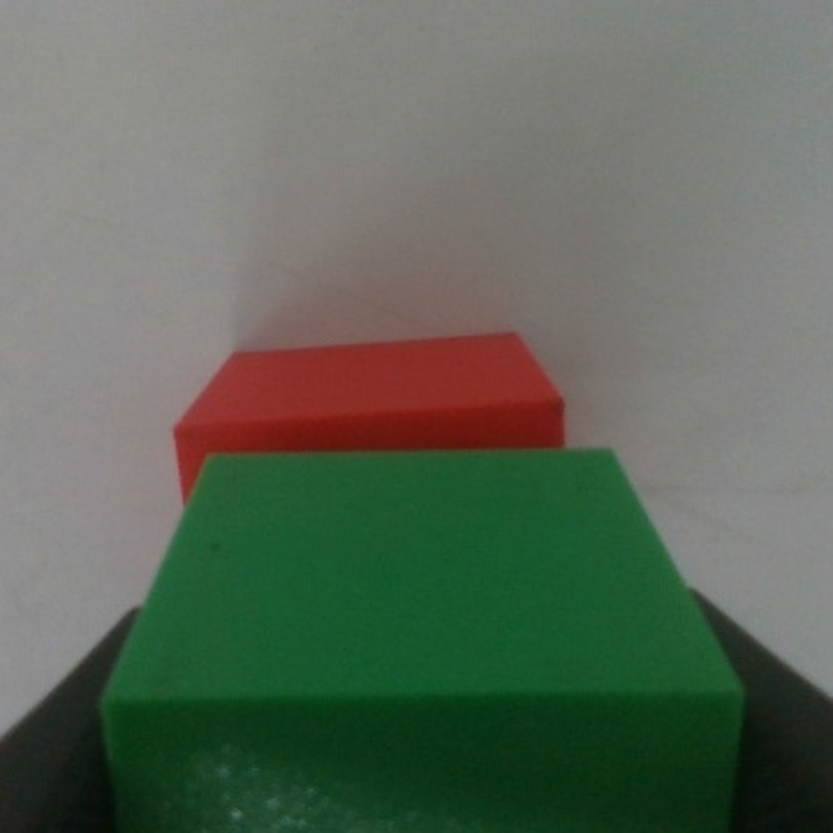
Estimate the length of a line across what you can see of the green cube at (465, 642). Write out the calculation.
Physical span ~ 5.4 cm
Edge pixels: (126, 642), (718, 642)
Span in pixels = 718 - 126 = 592 px
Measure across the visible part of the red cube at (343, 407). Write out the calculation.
Physical span ~ 5.5 cm
Edge pixels: (174, 432), (547, 378)
Span in pixels = sqrt((547 - 174)**2 + (432 - 378)**2) = 377 px
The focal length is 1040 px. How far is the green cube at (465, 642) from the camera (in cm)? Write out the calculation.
Distance = focal length * physical span / span in pixels = 1040 * 5.4 / 592 = 9.5 cm
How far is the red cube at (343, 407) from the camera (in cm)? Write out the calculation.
Distance = focal length * physical span / span in pixels = 1040 * 5.5 / 377 = 15.2 cm
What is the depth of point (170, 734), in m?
0.086
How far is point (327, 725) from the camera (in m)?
0.089
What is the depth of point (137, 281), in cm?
17.8
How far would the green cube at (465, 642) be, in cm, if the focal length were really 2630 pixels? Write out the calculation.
Distance = focal length * physical span / span in pixels = 2630 * 5.4 / 592 = 24.0 cm
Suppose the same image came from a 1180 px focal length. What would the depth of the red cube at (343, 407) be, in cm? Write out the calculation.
Distance = focal length * physical span / span in pixels = 1180 * 5.5 / 377 = 17.2 cm
